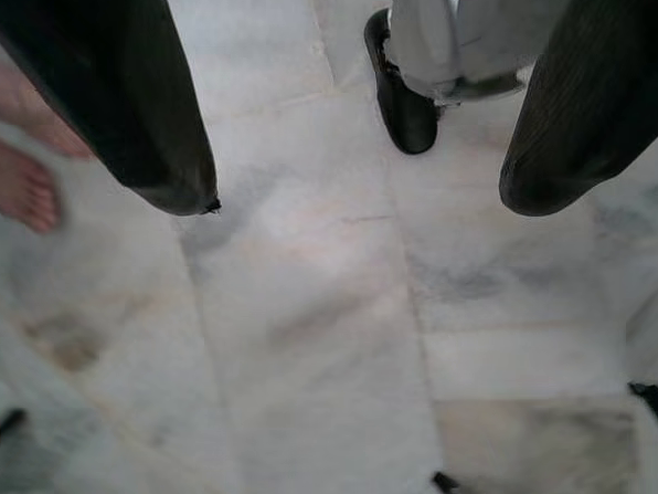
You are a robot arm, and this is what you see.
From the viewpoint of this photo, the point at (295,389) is 660 millimeters away.
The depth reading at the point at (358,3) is 586 millimeters.
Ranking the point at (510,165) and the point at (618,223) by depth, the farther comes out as the point at (618,223).
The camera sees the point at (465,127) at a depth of 612 millimeters.
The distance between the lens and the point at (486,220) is 630 millimeters.
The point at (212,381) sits 663 millimeters from the camera.
